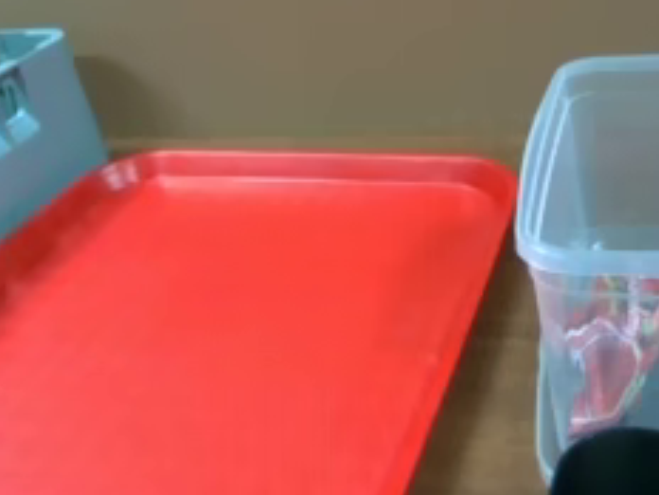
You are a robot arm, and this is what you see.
Which is closest to the camera between the spot at pixel (x=55, y=24) and the spot at pixel (x=276, y=399)?
(A) the spot at pixel (x=55, y=24) (B) the spot at pixel (x=276, y=399)
B

How far is the spot at pixel (x=399, y=66) from where the picture was taken?
(A) 60.9 centimetres (B) 105.4 centimetres (C) 35.2 centimetres (D) 182.2 centimetres
A

The spot at pixel (x=606, y=246) to the spot at pixel (x=319, y=325), how far?
(A) 31.6 centimetres (B) 46.3 centimetres (C) 14.7 centimetres (D) 21.6 centimetres
C

Next, the distance between the spot at pixel (x=455, y=160) and the spot at pixel (x=89, y=368).
(A) 2.5 centimetres (B) 24.4 centimetres (C) 5.3 centimetres (D) 11.3 centimetres
B

How far off is the spot at pixel (x=89, y=368) from whoever took this picture?
(A) 73.5 centimetres (B) 45.9 centimetres
B

Checking: how far is the spot at pixel (x=276, y=399) from the spot at pixel (x=399, y=66)?
(A) 3.7 centimetres (B) 7.3 centimetres (C) 14.3 centimetres (D) 28.0 centimetres
D

What's the depth to the spot at pixel (x=319, y=325)?
(A) 45.7 centimetres (B) 29.8 centimetres (C) 19.5 centimetres (D) 12.7 centimetres
A

Range to the spot at pixel (x=455, y=160)?
(A) 55.7 centimetres (B) 38.6 centimetres (C) 80.3 centimetres
A

